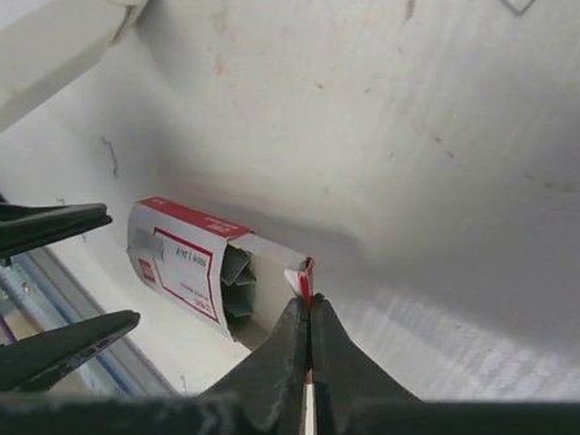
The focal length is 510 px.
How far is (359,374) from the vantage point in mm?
87

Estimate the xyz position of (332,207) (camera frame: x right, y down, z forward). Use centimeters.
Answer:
(1.3, -0.3, 15.0)

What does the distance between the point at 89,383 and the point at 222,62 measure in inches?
12.85

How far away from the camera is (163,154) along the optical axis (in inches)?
8.15

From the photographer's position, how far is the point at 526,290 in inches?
4.51

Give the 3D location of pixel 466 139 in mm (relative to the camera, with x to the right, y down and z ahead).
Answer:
(40, -18, 114)

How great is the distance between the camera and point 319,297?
14.5cm

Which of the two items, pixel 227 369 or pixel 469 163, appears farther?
pixel 227 369

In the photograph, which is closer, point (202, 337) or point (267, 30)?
point (267, 30)

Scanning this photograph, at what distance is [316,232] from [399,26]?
0.07m

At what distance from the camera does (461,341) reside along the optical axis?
0.434 ft

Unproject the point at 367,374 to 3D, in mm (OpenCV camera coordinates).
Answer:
(14, 28, 87)

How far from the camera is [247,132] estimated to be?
0.546 feet

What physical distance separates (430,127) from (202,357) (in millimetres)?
171

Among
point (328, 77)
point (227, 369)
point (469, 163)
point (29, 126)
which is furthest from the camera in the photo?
point (29, 126)

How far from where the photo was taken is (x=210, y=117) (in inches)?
7.01

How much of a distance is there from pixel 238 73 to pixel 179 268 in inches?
2.77

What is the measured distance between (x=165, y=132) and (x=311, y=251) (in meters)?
0.08

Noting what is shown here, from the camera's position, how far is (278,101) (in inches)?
6.00

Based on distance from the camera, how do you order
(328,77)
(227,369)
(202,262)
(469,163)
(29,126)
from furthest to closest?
1. (29,126)
2. (227,369)
3. (202,262)
4. (328,77)
5. (469,163)

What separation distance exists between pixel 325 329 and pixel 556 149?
2.44 inches

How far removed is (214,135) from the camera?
0.589ft

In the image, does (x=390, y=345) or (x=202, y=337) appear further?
(x=202, y=337)
